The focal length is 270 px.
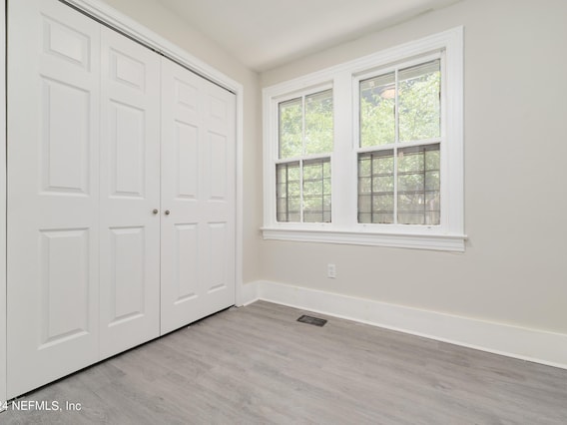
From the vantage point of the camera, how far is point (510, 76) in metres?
1.80

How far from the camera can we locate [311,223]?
278 centimetres

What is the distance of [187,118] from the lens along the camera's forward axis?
7.62 feet

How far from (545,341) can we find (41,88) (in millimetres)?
3361

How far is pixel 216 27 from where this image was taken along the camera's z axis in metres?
2.33

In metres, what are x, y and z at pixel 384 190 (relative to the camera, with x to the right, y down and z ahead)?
(0.89, -0.20, 2.36)

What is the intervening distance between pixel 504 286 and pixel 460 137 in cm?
110

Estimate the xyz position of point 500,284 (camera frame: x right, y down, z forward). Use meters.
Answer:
(1.51, 0.50, 1.84)

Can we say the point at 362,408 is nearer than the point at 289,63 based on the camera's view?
Yes

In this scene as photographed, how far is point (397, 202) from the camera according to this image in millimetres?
2299

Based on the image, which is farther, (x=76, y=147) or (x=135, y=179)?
(x=135, y=179)

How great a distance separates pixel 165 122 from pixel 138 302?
1.36m

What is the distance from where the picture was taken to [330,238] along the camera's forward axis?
2586mm

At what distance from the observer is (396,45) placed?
7.32 feet

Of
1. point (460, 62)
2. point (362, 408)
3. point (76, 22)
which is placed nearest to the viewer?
point (362, 408)

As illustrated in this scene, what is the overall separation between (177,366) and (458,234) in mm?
2133

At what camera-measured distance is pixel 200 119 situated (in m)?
2.43

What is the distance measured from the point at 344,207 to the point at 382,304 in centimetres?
91

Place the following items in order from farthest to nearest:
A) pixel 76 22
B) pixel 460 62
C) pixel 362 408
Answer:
pixel 460 62 → pixel 76 22 → pixel 362 408

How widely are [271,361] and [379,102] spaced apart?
2.25 m

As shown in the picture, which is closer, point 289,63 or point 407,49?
point 407,49

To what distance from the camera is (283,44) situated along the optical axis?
8.34 feet

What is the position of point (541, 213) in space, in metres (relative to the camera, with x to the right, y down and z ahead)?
(1.68, 0.01, 1.72)
